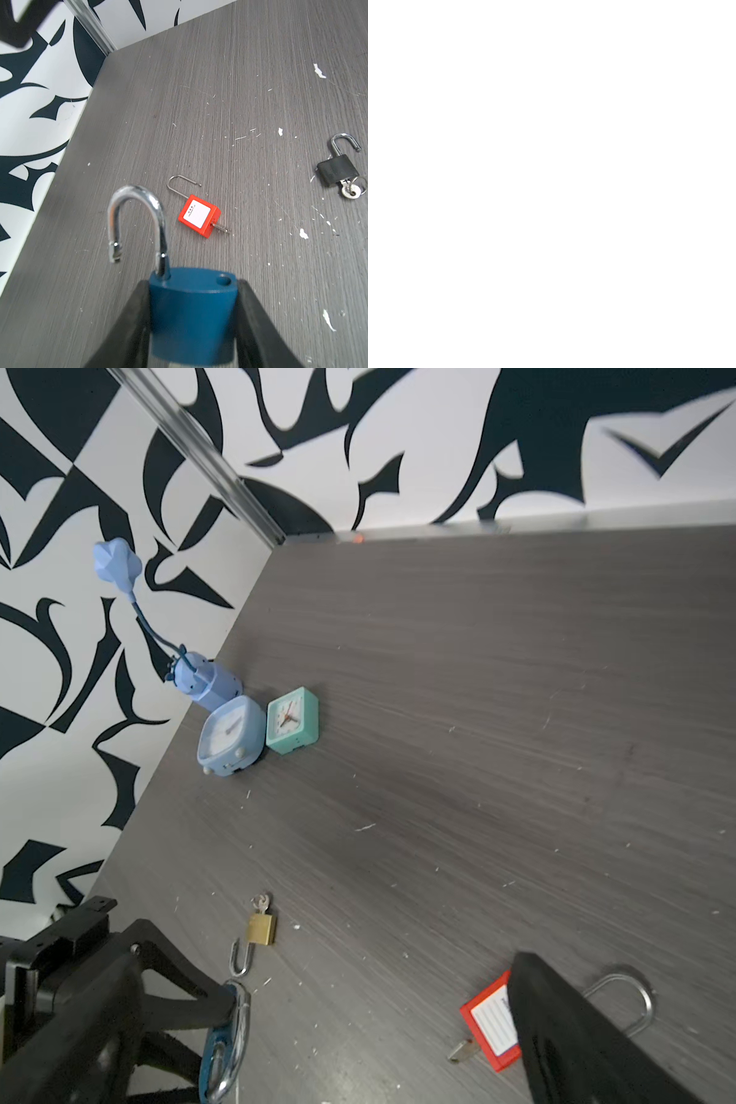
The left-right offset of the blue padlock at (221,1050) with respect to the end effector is 5cm left.
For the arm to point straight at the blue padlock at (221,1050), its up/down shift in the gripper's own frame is 14cm down.
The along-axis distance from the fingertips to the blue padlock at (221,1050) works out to 6cm.
